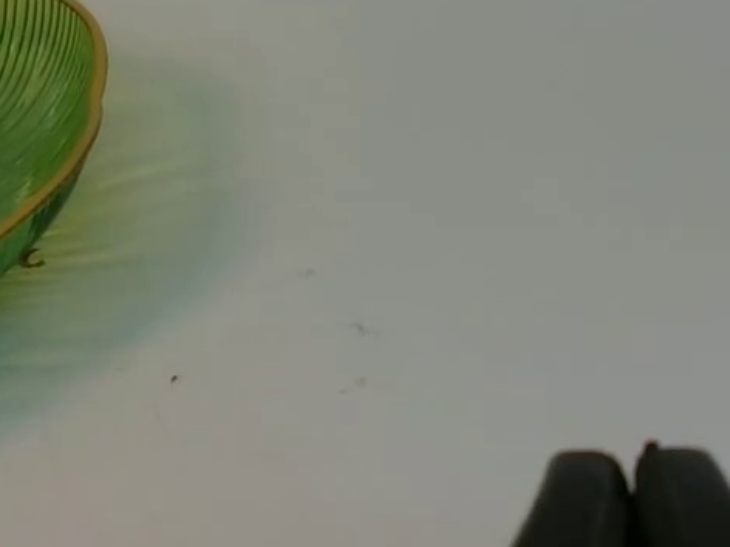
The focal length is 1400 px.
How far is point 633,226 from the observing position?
421 mm

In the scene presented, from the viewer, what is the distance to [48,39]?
0.46 m

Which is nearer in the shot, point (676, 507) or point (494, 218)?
point (676, 507)

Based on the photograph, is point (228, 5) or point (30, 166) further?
point (228, 5)

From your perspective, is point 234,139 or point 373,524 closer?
point 373,524

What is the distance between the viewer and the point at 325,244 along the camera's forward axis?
0.43m

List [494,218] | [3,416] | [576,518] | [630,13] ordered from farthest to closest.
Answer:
[630,13] → [494,218] → [3,416] → [576,518]

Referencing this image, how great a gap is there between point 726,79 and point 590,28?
65 millimetres

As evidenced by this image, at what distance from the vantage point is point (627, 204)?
431 mm

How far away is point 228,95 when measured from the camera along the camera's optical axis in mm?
510

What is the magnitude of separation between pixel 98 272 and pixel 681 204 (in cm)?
17.5

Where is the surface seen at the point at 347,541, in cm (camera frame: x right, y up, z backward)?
(-0.4, -6.1, -32.9)

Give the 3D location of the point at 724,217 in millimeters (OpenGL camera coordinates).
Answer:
(109, 17, -420)

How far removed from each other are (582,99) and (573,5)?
78 millimetres

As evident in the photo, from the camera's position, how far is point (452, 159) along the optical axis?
1.512 feet

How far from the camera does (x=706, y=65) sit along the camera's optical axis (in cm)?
50.0

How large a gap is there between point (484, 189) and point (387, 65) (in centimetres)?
9.4

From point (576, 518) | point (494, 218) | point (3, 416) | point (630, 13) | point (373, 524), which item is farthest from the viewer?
point (630, 13)

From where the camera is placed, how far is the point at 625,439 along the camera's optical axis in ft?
1.13

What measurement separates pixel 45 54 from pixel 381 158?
110mm

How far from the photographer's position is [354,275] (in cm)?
41.3

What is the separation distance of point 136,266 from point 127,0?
7.51 inches

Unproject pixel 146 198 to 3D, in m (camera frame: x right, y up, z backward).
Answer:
(-0.068, 0.024, -0.456)
